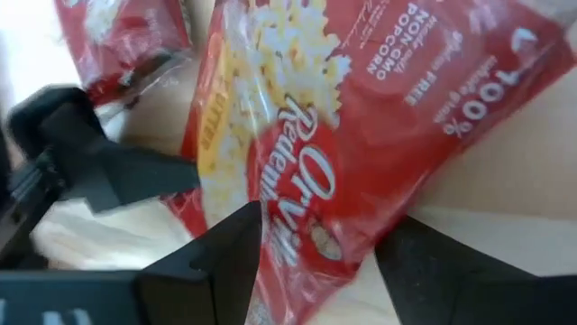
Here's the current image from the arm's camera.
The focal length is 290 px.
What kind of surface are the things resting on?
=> They are on a pale, light beige surface.
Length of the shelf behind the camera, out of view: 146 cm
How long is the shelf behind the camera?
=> 146 cm
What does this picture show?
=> A close-up from a gripper's camera shows a shiny red bag of Orville Redenbacher popcorn between dark gripper fingers, with part of another red package at the upper left.
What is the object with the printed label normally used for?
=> It is normally used to hold popcorn as a snack.
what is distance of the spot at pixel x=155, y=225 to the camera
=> ~19.0 cm.
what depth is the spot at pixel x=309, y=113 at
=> ~8.7 cm.
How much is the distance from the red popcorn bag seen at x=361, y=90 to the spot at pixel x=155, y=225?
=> ~16.7 cm.
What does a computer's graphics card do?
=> It processes and produces the images that are shown on the screen.
